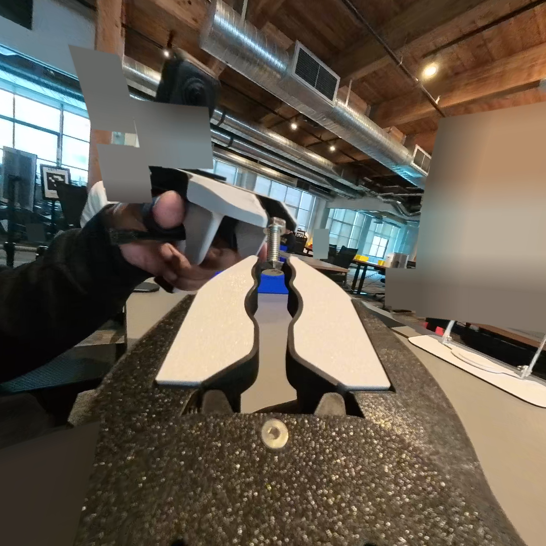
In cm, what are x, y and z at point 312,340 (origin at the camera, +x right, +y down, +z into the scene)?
(1.3, 2.2, 7.4)

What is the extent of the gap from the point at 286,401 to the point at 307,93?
3.25 m

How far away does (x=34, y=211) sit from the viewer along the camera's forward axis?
2.70 m

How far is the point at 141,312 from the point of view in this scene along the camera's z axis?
403 millimetres

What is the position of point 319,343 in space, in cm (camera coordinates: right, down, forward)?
(1.5, 2.2, 7.3)

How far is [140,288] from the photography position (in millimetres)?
502

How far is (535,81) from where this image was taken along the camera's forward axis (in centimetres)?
242.1

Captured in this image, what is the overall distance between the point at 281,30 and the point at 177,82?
12.998 ft

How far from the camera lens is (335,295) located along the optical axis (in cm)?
9.4

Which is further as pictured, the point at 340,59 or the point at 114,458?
the point at 340,59

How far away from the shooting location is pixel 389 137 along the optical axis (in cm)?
364.6

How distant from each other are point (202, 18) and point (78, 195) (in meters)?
2.34

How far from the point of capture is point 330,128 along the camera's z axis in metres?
3.35

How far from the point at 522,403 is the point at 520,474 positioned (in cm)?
20.3

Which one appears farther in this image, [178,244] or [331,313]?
[178,244]

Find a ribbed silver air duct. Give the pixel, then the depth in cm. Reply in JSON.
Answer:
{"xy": [266, 59], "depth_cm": 233.6}

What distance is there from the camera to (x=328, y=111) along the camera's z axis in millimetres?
2912

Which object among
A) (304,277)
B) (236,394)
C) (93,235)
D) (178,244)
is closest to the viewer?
(236,394)
